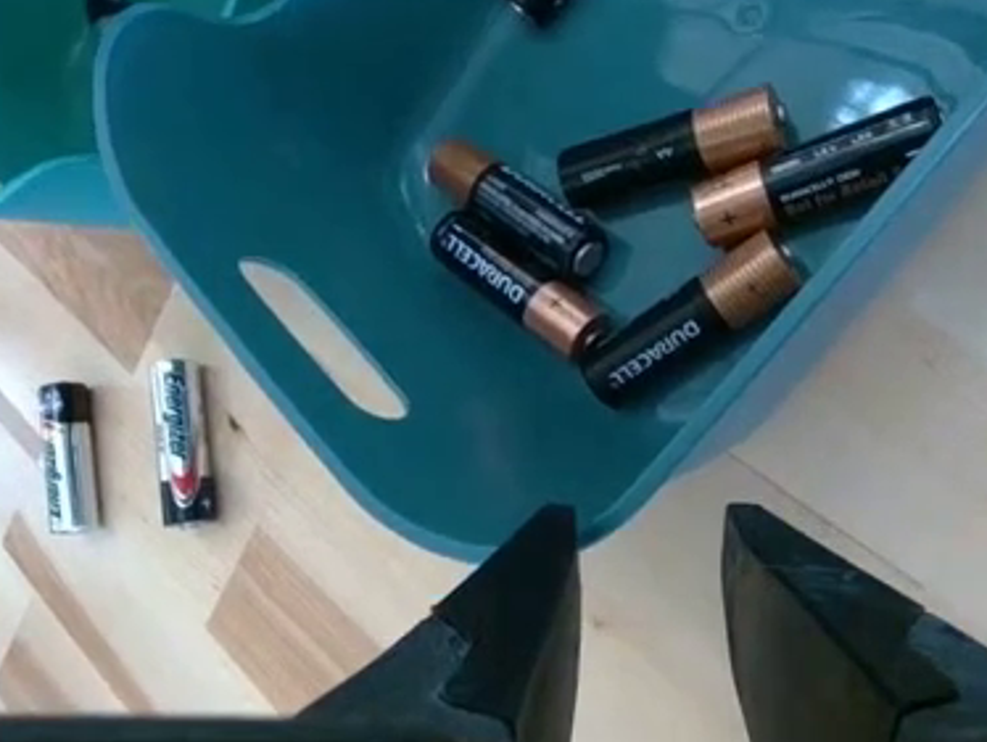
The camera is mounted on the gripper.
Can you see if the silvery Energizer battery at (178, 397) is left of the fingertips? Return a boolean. true
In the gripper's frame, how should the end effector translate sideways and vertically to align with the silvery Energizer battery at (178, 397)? 12.2 centimetres to the left and 3.2 centimetres down
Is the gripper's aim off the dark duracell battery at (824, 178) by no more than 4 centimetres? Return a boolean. false
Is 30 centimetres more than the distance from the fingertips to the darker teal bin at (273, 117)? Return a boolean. true
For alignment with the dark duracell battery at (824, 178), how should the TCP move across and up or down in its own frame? 4.1 centimetres to the right and 3.8 centimetres up
